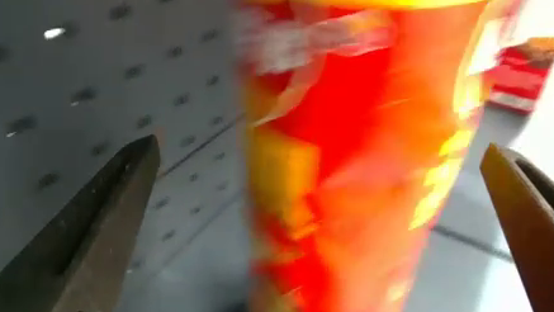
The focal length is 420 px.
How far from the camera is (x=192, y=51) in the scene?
8.14 inches

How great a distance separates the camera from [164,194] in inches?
8.74

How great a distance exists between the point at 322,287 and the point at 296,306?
1.4 cm

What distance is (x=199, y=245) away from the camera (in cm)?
24.7

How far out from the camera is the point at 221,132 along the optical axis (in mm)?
253

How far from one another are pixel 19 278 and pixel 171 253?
16.8cm

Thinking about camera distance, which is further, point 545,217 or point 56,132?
point 56,132

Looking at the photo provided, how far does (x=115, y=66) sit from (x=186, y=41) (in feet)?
0.14

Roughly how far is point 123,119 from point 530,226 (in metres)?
0.16

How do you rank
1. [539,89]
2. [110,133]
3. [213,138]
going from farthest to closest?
[539,89], [213,138], [110,133]

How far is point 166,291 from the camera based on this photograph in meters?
0.22

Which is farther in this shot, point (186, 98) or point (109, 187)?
point (186, 98)

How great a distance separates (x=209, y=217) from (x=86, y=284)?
0.19 metres

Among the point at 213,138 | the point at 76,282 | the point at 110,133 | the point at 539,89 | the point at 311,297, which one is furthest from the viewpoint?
the point at 539,89

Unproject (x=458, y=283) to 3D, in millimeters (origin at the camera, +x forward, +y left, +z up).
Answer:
(225, -101, -71)

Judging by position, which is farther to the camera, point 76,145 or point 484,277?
point 484,277

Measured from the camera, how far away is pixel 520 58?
13.56 inches

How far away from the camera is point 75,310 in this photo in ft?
0.25

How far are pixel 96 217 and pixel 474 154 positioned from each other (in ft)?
0.99

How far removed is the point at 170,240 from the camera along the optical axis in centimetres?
23.6

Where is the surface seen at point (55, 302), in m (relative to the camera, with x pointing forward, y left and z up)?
(0.070, 0.038, -0.025)

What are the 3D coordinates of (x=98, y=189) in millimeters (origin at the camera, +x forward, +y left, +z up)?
(97, 42, -8)

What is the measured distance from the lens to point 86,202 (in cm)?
9.3
